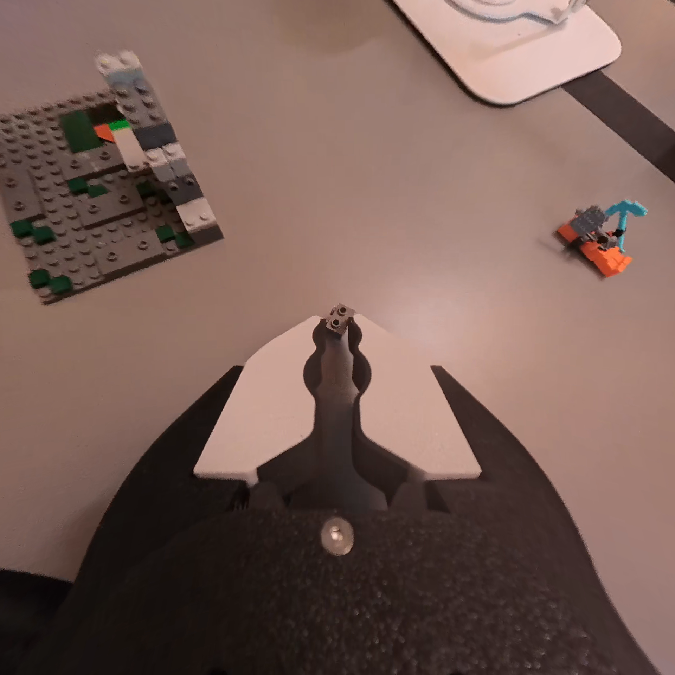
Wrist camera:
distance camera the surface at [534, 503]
2.3 inches
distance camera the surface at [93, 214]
6.2 inches
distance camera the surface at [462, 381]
6.2 inches
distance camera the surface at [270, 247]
6.6 inches
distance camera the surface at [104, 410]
5.4 inches
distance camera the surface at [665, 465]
6.2 inches
